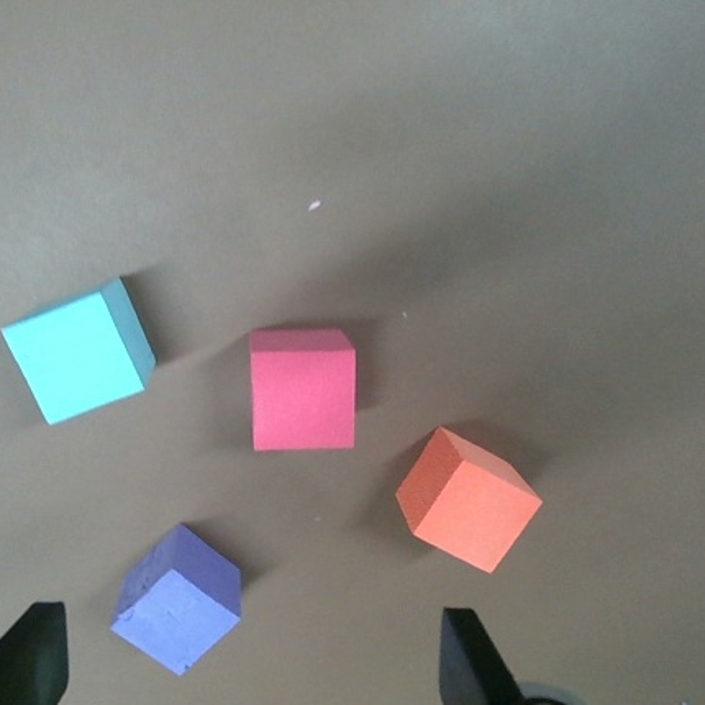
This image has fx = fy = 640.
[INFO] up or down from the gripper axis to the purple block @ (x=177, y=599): down
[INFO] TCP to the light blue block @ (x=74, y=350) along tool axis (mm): 188
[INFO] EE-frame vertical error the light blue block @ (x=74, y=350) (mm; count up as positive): 74
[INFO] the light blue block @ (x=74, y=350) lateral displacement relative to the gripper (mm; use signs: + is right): -110
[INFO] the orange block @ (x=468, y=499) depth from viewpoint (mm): 398
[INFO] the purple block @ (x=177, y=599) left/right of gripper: left
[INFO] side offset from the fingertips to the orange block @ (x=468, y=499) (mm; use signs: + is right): 118
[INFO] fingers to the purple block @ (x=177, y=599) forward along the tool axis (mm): 235
